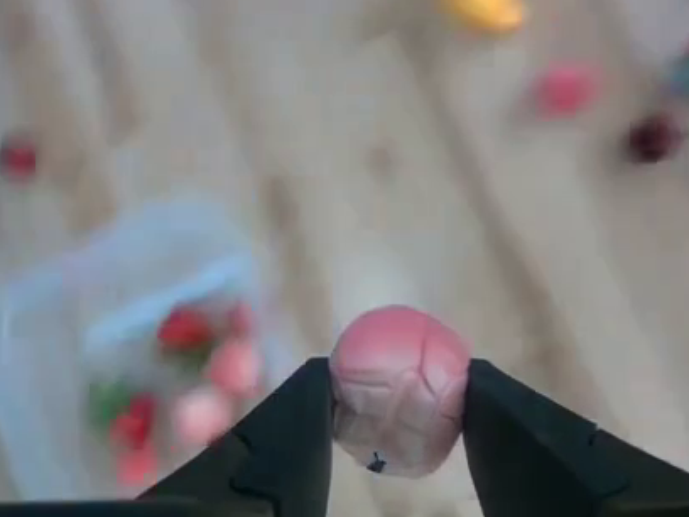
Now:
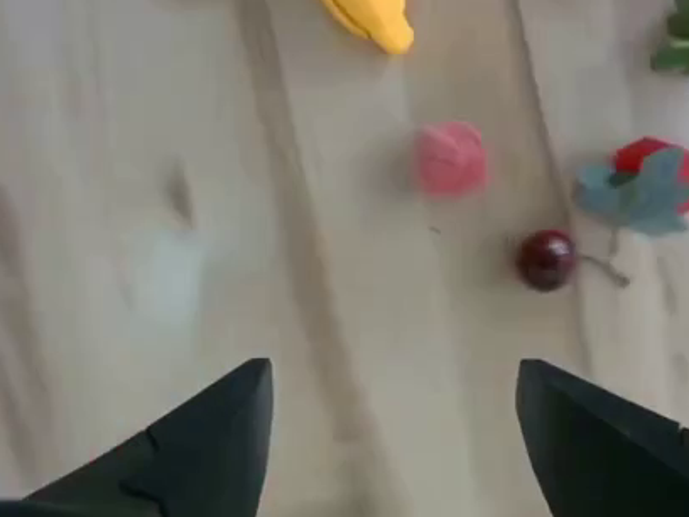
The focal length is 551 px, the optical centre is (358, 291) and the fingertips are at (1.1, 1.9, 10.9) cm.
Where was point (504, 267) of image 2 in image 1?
[623, 153]
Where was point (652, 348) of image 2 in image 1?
out of view
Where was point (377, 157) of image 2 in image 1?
[511, 101]
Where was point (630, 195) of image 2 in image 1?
out of view
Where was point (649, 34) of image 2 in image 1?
out of view
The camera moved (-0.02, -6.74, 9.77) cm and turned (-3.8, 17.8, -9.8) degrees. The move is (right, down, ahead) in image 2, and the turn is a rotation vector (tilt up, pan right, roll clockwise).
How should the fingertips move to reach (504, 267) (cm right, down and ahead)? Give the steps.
In image 1: (623, 153)
Lens distortion: small
Without the rotation = (623, 153) rotated by (3.8, -17.8, 9.8) degrees = (458, 159)
Shift in y = 159 - 267 = -108 px
Pixels from centre = 159 - 291 = -132 px
Depth = (focal length * move down - pixels from centre * move ahead) / shift = (551 * (-6.74) - (-132) * 9.77) / (-108) = (-3713.74 - (-1289.64)) / (-108) = -2424.1 / (-108) = 22.4 cm
Right of the camera = (x - centre x) * depth / focal length = (504 - 358) * 22.4 / 551 = 5.9 cm
Down from the camera = (y - centre y) * depth / focal length = (267 - 291) * 22.4 / 551 = -1.0 cm
Offset = (right, down, depth) - fingertips = (5.9, -1.0, 22.4) - (1.1, 1.9, 10.9) = (4.8, -2.9, 11.5) cm
Between the fingers? no
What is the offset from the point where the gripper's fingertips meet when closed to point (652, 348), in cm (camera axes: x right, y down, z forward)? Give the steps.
In image 1: out of view, so can't triangulate
Depth ~ 23.4 cm
Right of the camera = (x - centre x) * depth / focal length = (652 - 358) * 23.4 / 551 = 12.5 cm
Down from the camera = (y - centre y) * depth / focal length = (348 - 291) * 23.4 / 551 = 2.4 cm
Offset = (right, down, depth) - fingertips = (12.5, 2.4, 23.4) - (1.1, 1.9, 10.9) = (11.4, 0.5, 12.5) cm
Between the fingers? no
